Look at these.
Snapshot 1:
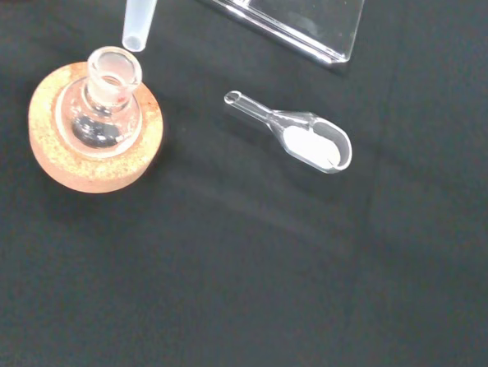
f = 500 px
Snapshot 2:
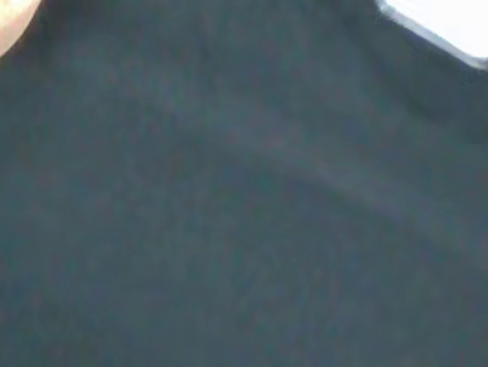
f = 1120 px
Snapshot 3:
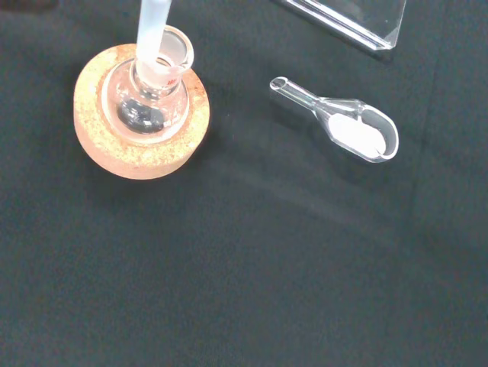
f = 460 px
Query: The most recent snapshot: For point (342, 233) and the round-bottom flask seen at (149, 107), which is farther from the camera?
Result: Point (342, 233) lies farther out.
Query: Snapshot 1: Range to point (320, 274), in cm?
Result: Estimated at 36.9 centimetres.
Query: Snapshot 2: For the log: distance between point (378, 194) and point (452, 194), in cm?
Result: Straight line: 2.5 centimetres.
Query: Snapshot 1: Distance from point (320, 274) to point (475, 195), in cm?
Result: My estimate is 17.8 centimetres.
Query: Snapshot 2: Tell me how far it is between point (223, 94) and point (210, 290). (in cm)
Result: About 5.6 centimetres, straight-line.
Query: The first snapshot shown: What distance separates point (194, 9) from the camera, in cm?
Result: 39.4 centimetres from the camera.
